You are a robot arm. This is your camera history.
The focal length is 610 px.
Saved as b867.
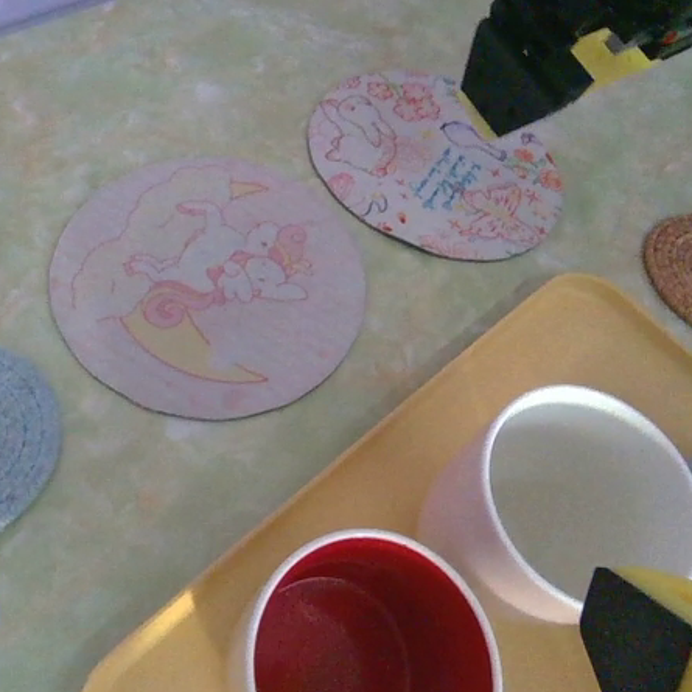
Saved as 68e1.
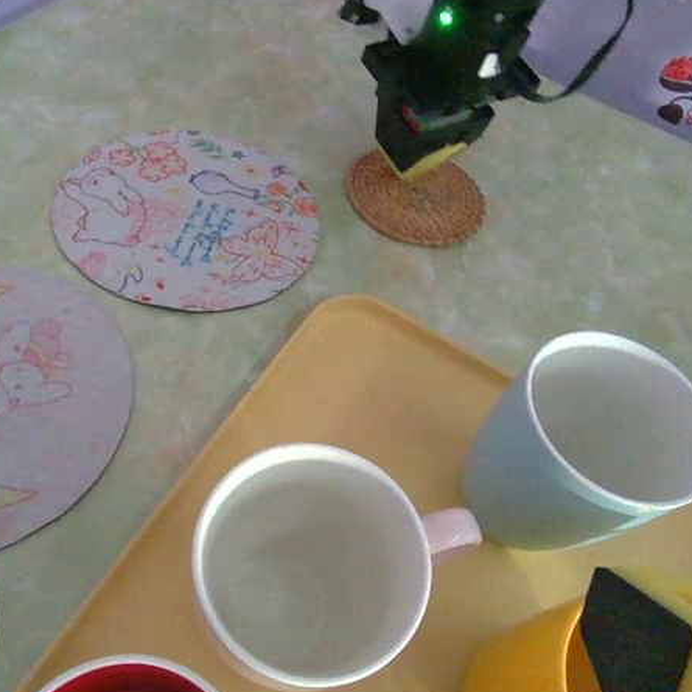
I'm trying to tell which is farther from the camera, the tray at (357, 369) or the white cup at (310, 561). The tray
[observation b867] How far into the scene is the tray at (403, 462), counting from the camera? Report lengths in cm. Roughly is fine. 31 cm
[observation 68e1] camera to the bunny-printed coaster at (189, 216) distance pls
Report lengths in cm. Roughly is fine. 42 cm
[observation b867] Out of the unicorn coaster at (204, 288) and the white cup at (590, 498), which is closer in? The white cup
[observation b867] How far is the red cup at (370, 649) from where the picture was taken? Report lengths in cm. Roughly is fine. 26 cm
